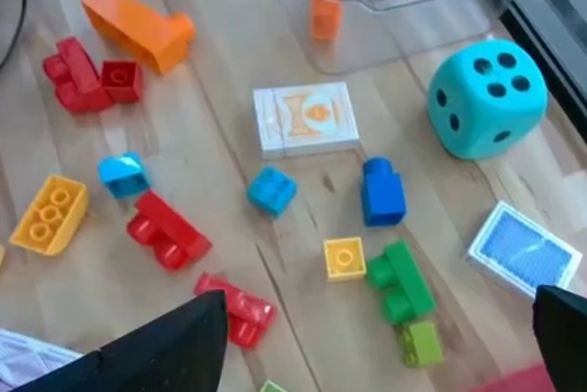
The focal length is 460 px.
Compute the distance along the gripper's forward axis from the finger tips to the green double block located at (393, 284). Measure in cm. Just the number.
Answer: 25.3
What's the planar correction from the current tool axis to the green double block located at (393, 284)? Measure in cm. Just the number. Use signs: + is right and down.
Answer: (2.7, 11.9)
